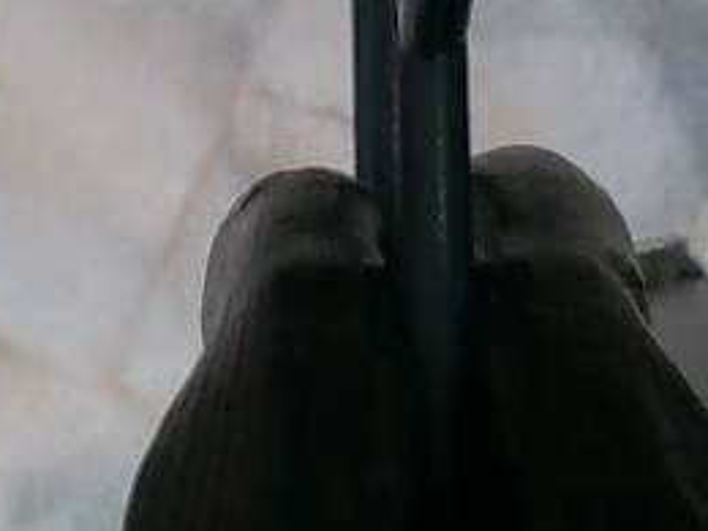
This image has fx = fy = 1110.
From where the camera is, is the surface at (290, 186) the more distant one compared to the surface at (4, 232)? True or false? false
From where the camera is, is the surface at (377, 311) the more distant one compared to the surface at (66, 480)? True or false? false
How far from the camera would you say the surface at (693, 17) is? about 64.0 centimeters
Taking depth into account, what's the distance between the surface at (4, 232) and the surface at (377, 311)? about 65.1 centimeters
